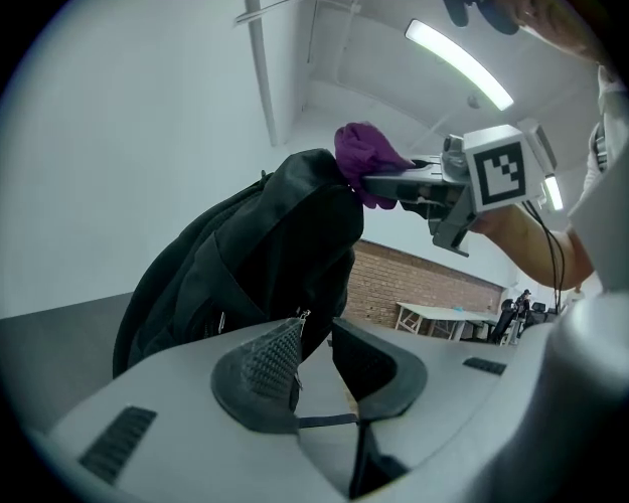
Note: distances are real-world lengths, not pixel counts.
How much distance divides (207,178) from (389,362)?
99.4 centimetres

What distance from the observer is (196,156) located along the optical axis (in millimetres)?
541

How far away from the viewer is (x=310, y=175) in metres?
0.140

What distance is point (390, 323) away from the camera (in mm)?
1862

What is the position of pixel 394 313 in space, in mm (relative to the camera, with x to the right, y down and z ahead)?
(1083, 856, 1865)

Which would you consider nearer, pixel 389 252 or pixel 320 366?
pixel 320 366

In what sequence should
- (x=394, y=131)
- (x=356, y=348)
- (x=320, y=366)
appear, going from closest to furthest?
(x=356, y=348) < (x=320, y=366) < (x=394, y=131)

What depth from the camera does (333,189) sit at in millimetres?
148

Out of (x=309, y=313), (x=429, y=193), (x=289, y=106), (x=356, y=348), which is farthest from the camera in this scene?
(x=289, y=106)

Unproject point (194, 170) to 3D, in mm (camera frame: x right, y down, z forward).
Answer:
(-579, -385, 567)

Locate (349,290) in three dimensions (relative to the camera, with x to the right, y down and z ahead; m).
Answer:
(0.433, 0.481, 1.823)

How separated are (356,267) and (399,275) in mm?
620

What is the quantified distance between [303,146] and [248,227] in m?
2.005

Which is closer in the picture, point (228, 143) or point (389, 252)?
point (228, 143)

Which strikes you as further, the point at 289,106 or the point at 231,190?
the point at 289,106

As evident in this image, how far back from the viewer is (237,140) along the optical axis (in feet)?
2.619

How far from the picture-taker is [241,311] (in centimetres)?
11.1

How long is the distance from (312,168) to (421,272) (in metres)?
2.336

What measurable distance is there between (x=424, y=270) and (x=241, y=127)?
2.580m

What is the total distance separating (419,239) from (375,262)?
27.57 inches

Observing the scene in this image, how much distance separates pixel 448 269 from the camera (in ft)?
6.304

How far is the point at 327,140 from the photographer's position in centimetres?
168.4

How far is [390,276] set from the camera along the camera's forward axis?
6.090ft
